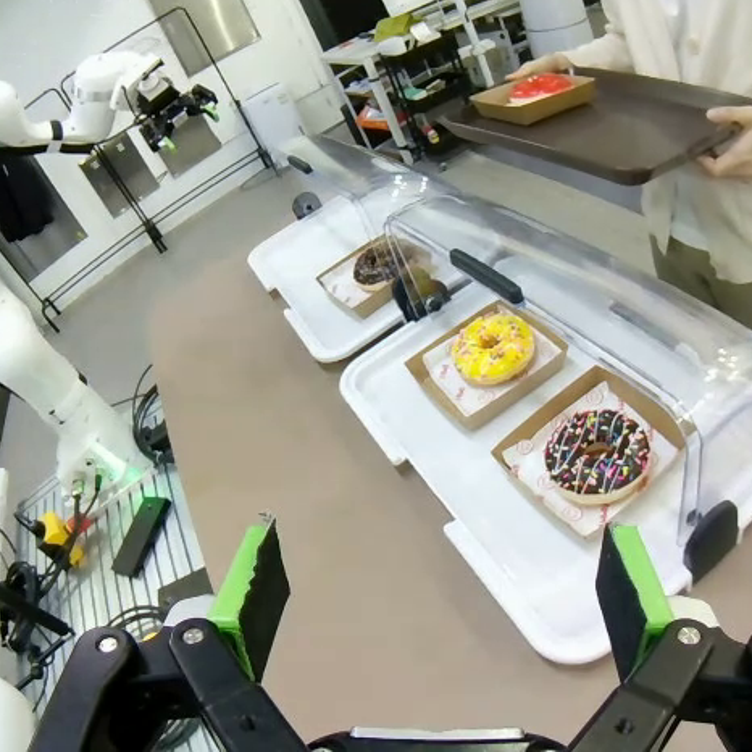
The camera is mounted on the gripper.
- Let's figure out how wide the yellow donut at (494, 349) is.
(a) 0.022 m
(b) 0.045 m
(c) 0.089 m
- (c) 0.089 m
- I'm wondering whether the sprinkled donut at (597, 454) is less wide than 0.04 m.
(a) Yes
(b) No
- (b) No
- Of the two, the yellow donut at (494, 349) and the sprinkled donut at (597, 454), which is closest to the camera?
(a) the sprinkled donut
(b) the yellow donut
- (a) the sprinkled donut
